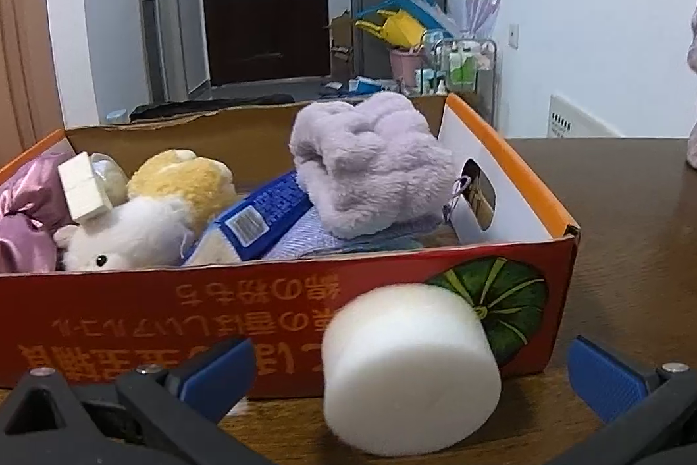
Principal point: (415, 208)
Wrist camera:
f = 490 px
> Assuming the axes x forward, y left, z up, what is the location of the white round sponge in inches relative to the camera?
[5.7, 0.0, -1.8]
